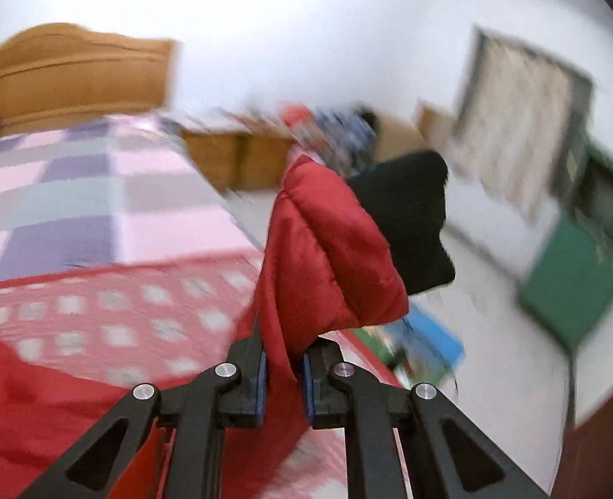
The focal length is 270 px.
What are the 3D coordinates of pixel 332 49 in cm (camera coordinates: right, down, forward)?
(25.5, -171.6, 184.9)

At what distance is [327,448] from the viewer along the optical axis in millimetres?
272

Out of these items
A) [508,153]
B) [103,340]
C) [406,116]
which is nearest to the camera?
[103,340]

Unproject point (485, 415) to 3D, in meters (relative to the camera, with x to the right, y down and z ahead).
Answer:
(0.929, 0.836, 0.941)

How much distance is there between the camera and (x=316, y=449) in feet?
0.880

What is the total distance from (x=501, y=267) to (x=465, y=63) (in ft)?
7.101

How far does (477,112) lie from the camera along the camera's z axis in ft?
6.773

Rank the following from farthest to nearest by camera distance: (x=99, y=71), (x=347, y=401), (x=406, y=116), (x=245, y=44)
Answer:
(x=406, y=116) > (x=245, y=44) > (x=99, y=71) > (x=347, y=401)

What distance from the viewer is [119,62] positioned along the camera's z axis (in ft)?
3.430

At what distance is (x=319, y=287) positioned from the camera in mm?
86

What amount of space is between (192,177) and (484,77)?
2846mm

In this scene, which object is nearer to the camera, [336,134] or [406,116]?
[336,134]

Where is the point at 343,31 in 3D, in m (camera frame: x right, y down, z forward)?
(0.361, -1.902, 1.769)

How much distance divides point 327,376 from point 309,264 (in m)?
0.036

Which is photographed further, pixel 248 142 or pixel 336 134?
pixel 336 134

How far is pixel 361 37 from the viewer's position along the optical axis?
74.48 inches

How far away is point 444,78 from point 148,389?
10.417ft

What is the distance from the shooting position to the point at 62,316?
0.917ft

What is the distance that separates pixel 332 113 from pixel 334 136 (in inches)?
12.15

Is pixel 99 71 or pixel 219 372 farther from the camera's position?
pixel 99 71

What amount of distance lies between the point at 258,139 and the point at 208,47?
2.561 feet

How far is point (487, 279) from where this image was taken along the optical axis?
2.137 meters

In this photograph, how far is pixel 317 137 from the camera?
6.812ft
